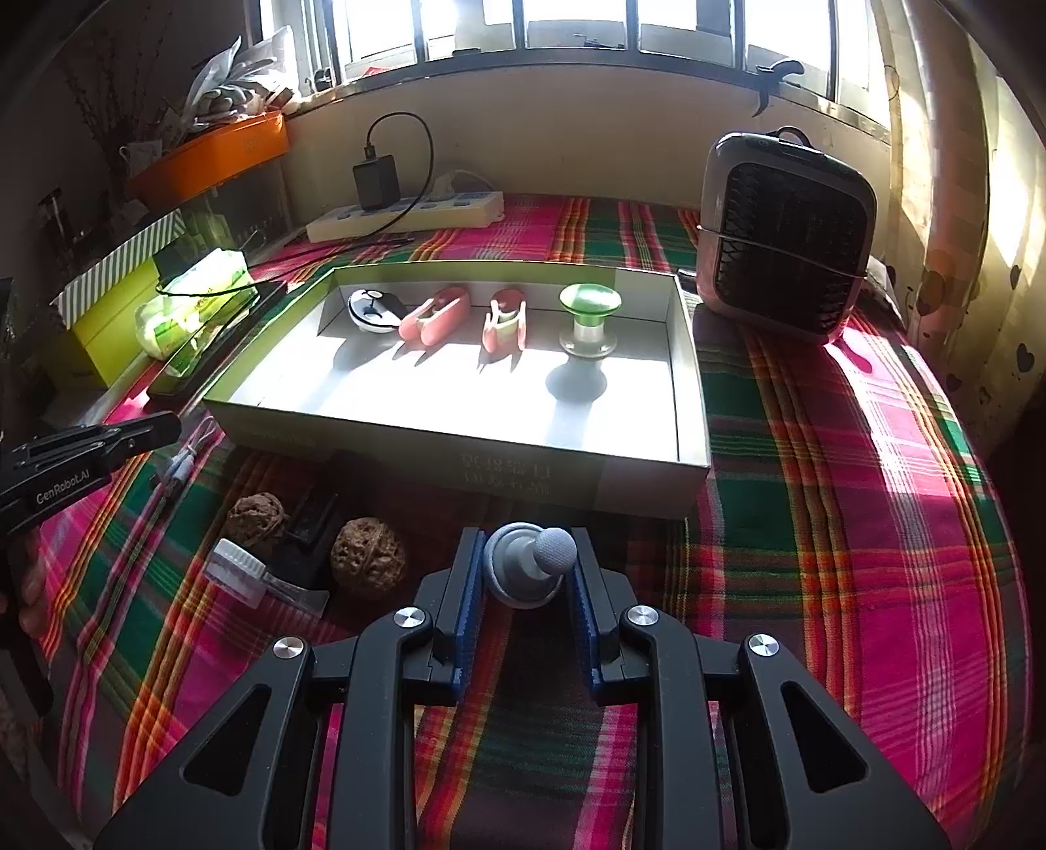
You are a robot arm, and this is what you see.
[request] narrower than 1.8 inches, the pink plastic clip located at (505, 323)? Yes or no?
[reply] yes
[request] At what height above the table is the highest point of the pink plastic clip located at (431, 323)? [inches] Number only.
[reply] 0.8
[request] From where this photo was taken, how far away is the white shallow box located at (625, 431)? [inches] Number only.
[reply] 7.2
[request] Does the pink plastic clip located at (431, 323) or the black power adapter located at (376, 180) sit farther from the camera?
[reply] black power adapter
